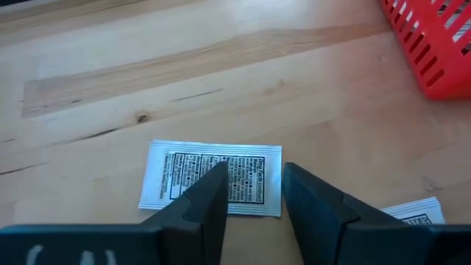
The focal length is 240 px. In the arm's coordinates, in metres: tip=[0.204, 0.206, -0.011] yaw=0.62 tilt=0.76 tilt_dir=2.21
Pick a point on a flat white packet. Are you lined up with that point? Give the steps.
Flat white packet: at (246, 179)
Spot straight below the gripper: (259, 176)
Gap right in the picture ≈ -0.006 m
Gap up in the picture ≈ -0.002 m
Picture right, in the arm's axes = (cos(yaw), sin(yaw)) = (cos(0.62), sin(0.62)) = (0.814, 0.581)
Picture up, in the arm's axes = (-sin(yaw), cos(yaw)) = (-0.581, 0.814)
Move = gap right × picture right + gap up × picture up = -0.006 × (0.814, 0.581) + (-0.002) × (-0.581, 0.814) = (-0.004, -0.005) m
New position = tip + move = (0.204, 0.206) + (-0.004, -0.005) = (0.200, 0.201) m
Length of the move = √((-0.004)² + (-0.005)²) = 0.006 m
Lined up (within 0.02 m)? 0.006 < 0.02, so yes
